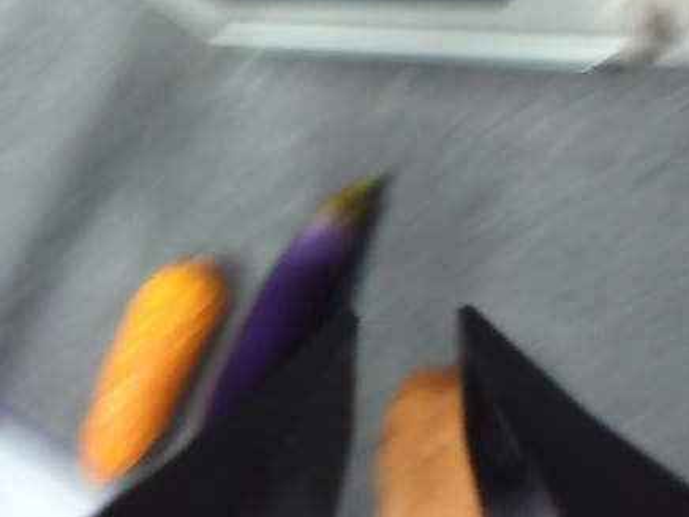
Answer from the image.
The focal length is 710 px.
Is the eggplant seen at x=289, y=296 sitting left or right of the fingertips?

Left for the eggplant seen at x=289, y=296.

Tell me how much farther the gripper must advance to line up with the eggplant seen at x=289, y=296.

22 cm forward.

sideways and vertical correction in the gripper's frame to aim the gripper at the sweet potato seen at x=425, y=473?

It's 1 cm right and 15 cm down.

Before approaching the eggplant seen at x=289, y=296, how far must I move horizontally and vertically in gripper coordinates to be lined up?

The gripper should go 6 cm left and 13 cm down.

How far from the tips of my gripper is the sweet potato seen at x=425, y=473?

The gap is 19 cm.

